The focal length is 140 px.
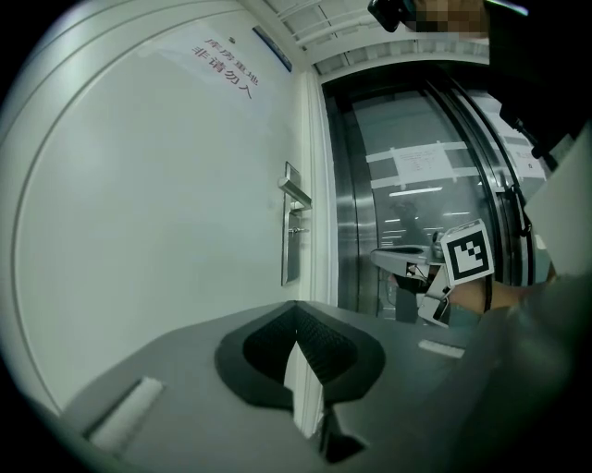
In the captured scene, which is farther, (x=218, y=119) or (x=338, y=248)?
(x=338, y=248)

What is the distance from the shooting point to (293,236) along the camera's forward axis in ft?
1.169

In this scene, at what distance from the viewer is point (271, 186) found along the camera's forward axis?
1.016 ft

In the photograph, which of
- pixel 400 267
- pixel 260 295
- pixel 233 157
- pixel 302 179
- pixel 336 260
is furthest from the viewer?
pixel 336 260

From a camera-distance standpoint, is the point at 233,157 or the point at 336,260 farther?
the point at 336,260

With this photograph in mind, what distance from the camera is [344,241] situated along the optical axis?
625 millimetres

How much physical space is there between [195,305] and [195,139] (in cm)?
24.3

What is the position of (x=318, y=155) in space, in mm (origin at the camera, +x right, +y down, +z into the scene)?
(86, -291, 476)

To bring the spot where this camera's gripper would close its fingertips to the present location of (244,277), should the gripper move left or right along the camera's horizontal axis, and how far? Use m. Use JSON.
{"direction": "left", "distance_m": 0.099}

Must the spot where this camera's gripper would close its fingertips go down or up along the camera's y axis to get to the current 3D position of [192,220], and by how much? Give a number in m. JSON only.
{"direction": "up", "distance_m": 0.072}

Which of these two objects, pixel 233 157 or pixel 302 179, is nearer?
pixel 233 157

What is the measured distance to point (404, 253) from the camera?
205mm

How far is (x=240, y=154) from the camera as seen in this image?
23.8 centimetres

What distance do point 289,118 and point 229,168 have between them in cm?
34.7

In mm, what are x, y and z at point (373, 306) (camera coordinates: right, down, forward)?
(391, 367, 604)

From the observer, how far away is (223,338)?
0.181 ft

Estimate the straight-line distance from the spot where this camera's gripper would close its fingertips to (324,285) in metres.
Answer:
0.330

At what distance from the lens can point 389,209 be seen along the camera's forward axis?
641mm

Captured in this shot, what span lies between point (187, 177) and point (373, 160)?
90.2 cm

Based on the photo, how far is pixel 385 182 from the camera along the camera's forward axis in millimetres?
667

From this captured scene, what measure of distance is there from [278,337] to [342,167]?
30.59 inches

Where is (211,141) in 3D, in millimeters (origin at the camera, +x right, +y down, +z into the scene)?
(-138, -151, 184)

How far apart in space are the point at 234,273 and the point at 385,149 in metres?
0.977

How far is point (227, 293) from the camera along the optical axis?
0.661ft

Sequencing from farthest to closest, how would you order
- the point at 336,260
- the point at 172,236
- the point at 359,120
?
1. the point at 359,120
2. the point at 336,260
3. the point at 172,236

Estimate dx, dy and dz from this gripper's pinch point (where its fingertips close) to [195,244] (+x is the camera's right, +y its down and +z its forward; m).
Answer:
(-0.145, -0.039, 0.058)

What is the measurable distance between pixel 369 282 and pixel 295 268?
492mm
